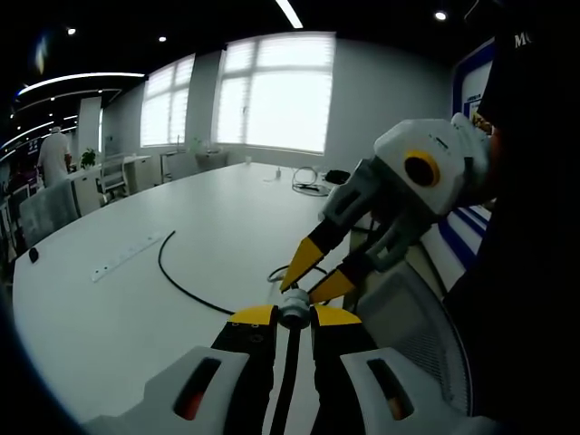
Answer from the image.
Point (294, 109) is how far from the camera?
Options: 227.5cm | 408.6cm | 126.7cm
227.5cm
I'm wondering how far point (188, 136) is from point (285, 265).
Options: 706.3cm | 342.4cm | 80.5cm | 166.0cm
342.4cm
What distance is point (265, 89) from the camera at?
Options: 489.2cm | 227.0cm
227.0cm
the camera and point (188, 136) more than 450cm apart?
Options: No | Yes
No
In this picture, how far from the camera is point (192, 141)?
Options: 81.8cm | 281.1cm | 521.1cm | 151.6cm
281.1cm
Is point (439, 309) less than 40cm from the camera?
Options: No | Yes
Yes
